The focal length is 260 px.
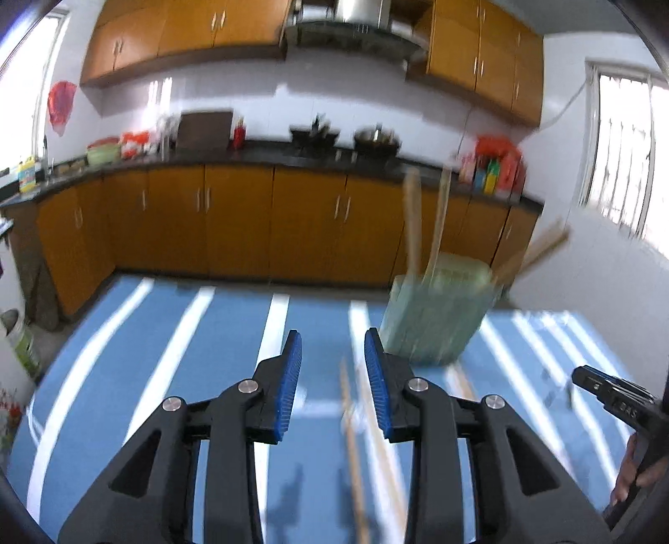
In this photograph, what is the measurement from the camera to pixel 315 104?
5.045ft

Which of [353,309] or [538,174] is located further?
[538,174]

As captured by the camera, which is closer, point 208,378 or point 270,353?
point 208,378

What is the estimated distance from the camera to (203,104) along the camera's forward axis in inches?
55.44

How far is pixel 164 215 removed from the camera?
1.233 m

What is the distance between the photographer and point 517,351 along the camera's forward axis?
39.0 cm

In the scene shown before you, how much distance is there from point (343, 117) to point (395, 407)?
1911 mm

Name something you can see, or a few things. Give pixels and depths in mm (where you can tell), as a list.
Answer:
- blue striped cloth [218, 335]: 340 mm
- loose chopstick [353, 444]: 232 mm
- pale green perforated holder [435, 322]: 295 mm
- white bucket [19, 339]

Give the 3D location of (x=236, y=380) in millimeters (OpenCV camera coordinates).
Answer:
(-119, 133, 281)

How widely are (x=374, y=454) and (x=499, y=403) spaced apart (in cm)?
22.1

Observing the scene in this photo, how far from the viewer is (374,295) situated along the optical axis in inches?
64.56

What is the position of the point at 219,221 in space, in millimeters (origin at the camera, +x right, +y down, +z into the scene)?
(-631, -278, 1310)

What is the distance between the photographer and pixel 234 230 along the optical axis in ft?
4.434

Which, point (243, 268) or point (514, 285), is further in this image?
point (514, 285)

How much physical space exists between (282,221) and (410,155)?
1.150 metres

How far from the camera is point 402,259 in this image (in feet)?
5.177

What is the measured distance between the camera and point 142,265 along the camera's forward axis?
136.2 centimetres

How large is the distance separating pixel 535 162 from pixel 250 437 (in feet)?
7.870
